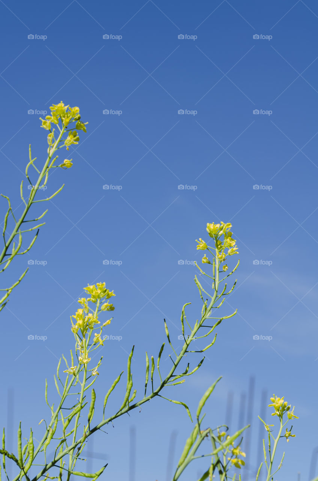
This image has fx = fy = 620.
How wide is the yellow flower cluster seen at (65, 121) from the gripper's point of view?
About 3.6 centimetres
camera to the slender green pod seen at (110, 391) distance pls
About 49.7 centimetres
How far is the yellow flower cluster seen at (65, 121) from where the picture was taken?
About 49.6 centimetres
